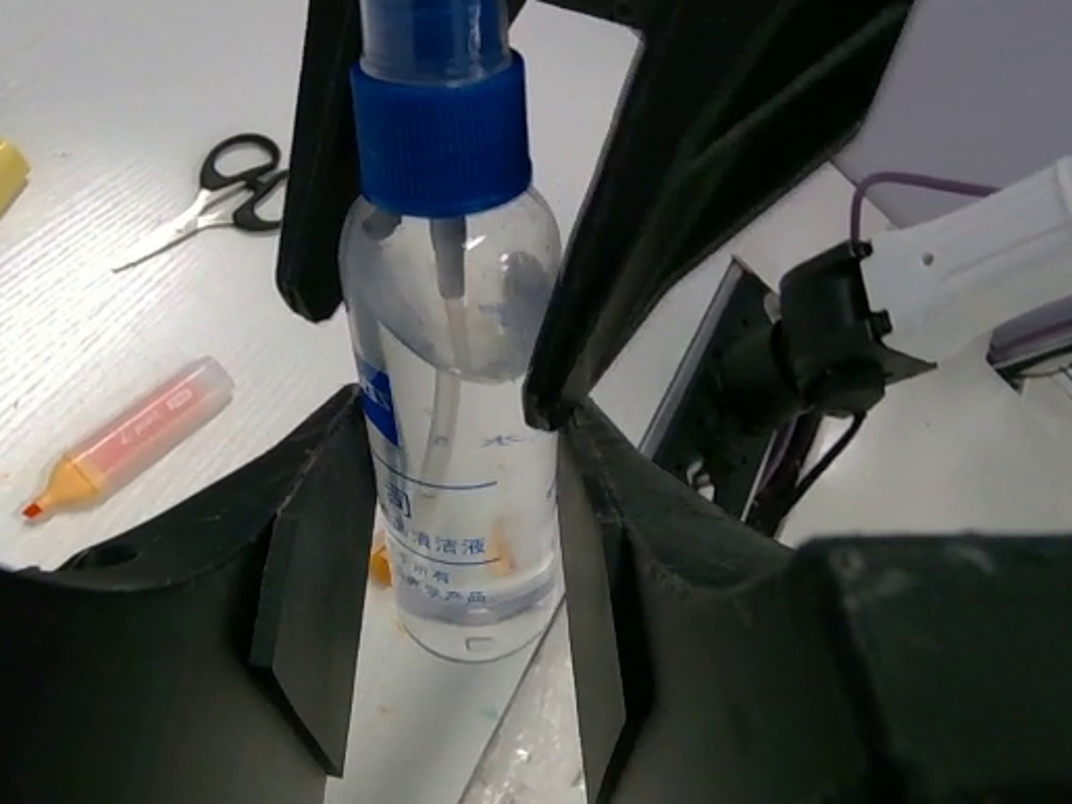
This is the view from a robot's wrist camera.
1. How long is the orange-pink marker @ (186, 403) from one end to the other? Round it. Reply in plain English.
The longest visible dimension of the orange-pink marker @ (186, 403) is 10 centimeters.
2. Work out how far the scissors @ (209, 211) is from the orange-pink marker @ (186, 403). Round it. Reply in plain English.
The actual distance between the scissors @ (209, 211) and the orange-pink marker @ (186, 403) is close to 11 centimeters.
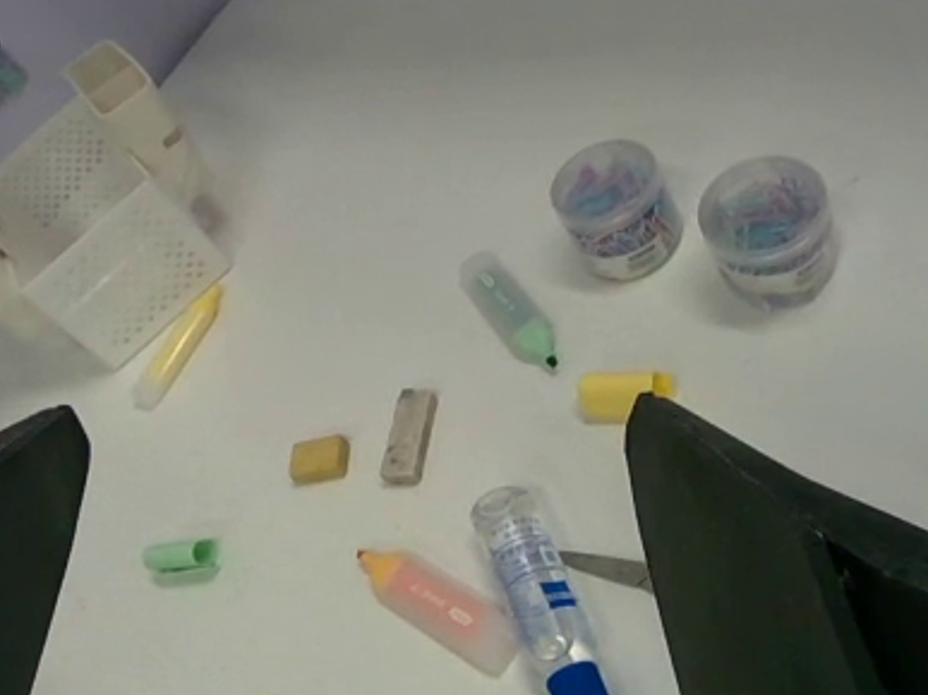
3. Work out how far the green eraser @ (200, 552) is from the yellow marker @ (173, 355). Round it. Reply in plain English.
The actual distance between the green eraser @ (200, 552) and the yellow marker @ (173, 355) is close to 17 centimeters.
